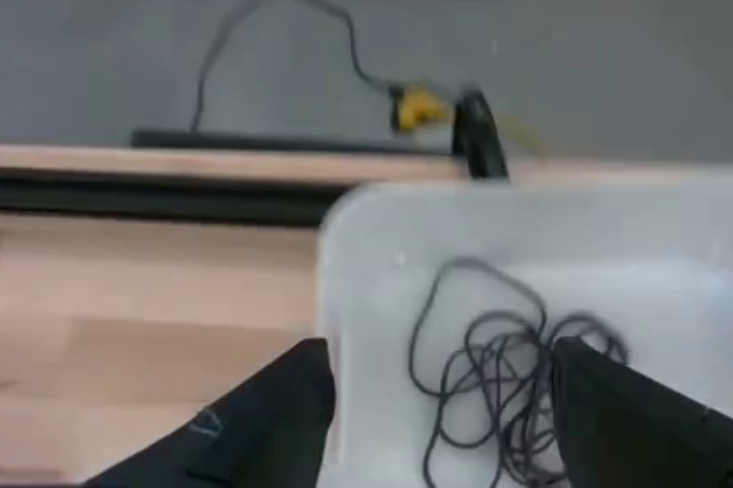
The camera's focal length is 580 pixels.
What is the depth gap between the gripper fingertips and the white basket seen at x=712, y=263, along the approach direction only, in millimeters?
Estimated 157 mm.
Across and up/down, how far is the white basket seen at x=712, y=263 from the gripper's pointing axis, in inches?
The gripper should go 5.4 in to the right and 1.4 in down.
